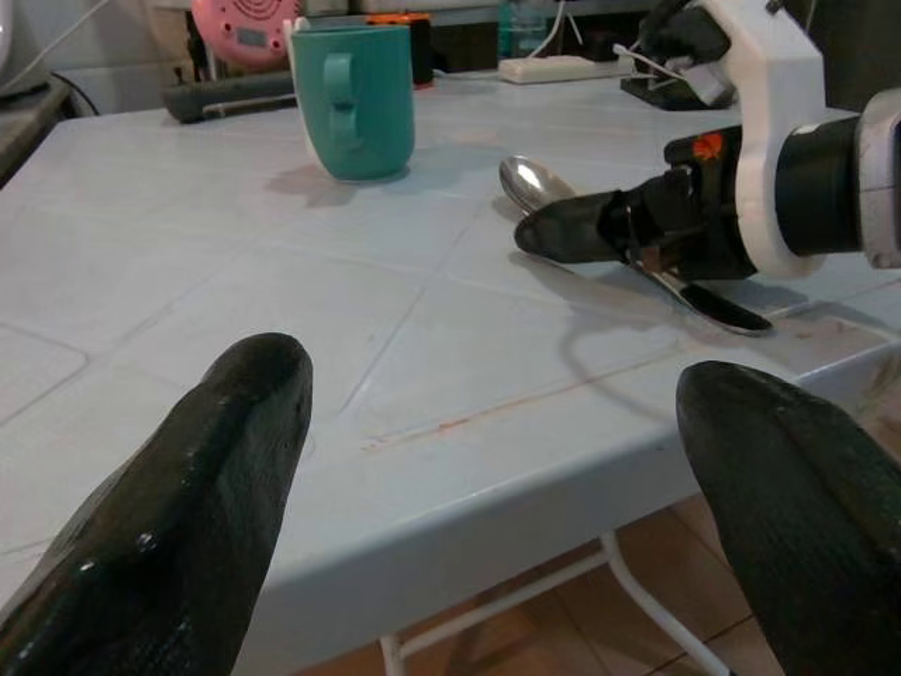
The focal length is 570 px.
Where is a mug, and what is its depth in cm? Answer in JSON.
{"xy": [352, 71], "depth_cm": 33.9}
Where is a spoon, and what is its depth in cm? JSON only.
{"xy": [530, 183], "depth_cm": 32.2}
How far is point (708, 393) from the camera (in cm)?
9.1
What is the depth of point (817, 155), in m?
0.188
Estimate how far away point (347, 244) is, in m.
0.308
